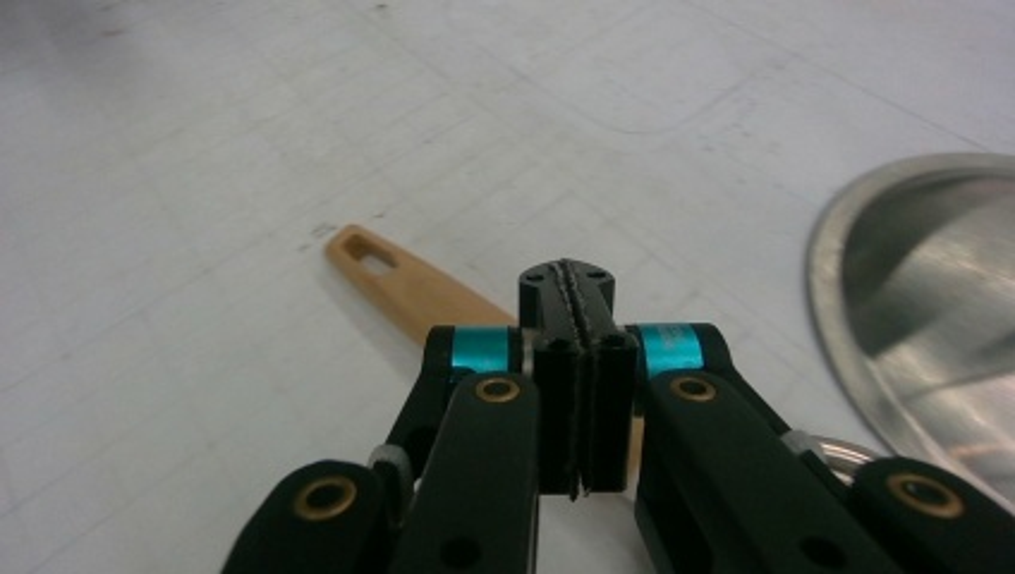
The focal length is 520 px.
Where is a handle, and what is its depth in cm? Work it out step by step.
Pixel: (405, 288)
Opposite edges: (395, 325), (432, 266)
Apparent span = √((432 − 395)² + (325 − 266)²) = 70 px
Real span ≈ 2.3 cm
Depth = focal length × real span / apparent span = 520 × 2.3 / 70 = 17.1 cm
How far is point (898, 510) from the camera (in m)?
0.051
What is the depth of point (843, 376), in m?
0.150
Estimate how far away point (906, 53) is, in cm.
22.9
